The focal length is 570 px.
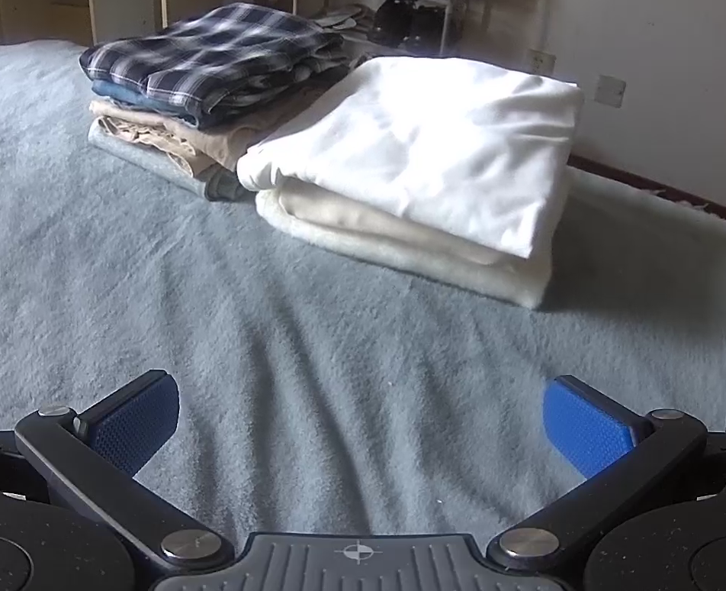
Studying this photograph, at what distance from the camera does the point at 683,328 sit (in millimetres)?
543

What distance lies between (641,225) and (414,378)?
1.319 ft

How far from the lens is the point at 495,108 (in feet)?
1.73

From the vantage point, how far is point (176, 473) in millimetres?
396

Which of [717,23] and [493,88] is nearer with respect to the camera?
[493,88]

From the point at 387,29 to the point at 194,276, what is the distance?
3.870 feet

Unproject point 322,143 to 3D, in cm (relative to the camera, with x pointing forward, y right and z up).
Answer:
(51.4, -3.8, 13.9)

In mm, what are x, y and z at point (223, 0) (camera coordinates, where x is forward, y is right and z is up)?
(1524, -423, 882)

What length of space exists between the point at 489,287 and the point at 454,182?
0.13 m

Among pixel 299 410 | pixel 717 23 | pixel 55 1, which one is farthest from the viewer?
pixel 55 1

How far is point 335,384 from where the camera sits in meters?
0.47

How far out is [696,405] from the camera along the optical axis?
47.3 cm

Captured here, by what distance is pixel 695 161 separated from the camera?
156.9 cm

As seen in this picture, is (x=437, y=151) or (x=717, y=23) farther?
(x=717, y=23)

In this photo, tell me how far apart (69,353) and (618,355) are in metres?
0.50

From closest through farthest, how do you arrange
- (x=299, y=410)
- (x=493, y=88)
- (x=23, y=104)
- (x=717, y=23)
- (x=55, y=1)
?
(x=299, y=410), (x=493, y=88), (x=23, y=104), (x=717, y=23), (x=55, y=1)

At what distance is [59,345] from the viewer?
0.45 meters

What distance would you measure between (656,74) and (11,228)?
1655 millimetres

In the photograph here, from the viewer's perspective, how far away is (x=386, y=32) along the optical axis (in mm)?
1450

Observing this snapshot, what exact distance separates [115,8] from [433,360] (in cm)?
141.7

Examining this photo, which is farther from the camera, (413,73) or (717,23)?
(717,23)

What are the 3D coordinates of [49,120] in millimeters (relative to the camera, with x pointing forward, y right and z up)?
(698, -448, 241)

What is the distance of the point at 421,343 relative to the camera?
1.650 ft
